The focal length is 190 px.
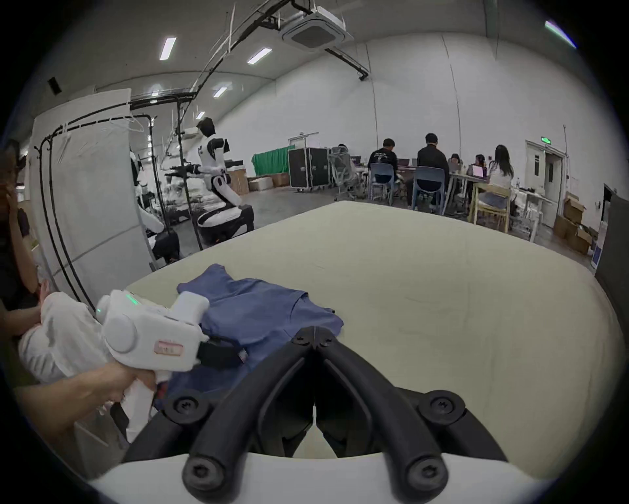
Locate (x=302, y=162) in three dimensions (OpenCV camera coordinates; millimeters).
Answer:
(-325, -2468, 4756)

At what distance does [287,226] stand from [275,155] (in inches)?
325.65

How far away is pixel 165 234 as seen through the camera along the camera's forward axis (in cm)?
155.3

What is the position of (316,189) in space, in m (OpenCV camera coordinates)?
(0.072, -1.994, 5.678)

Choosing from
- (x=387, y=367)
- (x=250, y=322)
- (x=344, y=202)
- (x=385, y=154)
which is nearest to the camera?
(x=387, y=367)

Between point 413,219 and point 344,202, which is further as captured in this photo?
point 344,202

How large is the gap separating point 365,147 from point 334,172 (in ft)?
9.549

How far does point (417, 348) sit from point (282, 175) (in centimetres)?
783.1

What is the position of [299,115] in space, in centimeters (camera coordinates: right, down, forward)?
(-62.4, -564.4, 637.2)

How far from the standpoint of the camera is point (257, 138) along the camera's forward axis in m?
8.445

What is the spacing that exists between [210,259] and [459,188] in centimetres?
444.6

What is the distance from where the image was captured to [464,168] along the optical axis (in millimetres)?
2747

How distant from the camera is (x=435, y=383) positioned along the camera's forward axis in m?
0.196

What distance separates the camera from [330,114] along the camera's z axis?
5.550m

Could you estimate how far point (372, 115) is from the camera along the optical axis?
4.719 metres

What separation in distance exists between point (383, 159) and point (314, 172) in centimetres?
262.2

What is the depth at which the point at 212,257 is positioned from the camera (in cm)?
64.9

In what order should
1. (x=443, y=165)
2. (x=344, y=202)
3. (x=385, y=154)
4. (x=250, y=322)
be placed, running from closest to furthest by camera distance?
(x=250, y=322) → (x=344, y=202) → (x=443, y=165) → (x=385, y=154)

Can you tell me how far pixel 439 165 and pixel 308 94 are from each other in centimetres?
650.7

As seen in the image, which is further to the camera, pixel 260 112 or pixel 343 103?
pixel 260 112

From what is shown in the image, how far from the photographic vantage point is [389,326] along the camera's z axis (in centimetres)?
31.8

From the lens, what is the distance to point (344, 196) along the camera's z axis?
13.959 feet

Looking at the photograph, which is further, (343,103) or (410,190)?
(343,103)
